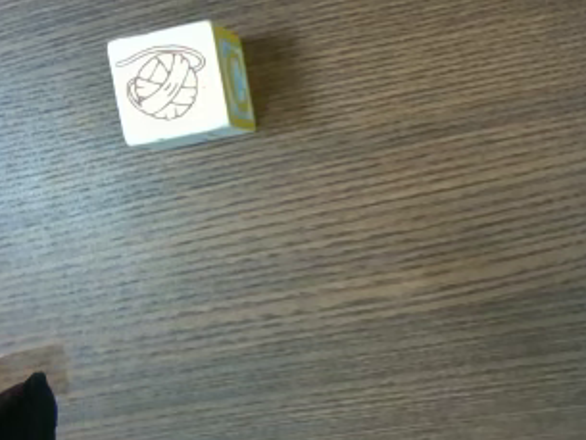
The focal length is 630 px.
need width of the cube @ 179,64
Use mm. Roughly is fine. 36 millimetres.
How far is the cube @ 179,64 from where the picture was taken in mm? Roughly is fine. 168 millimetres.
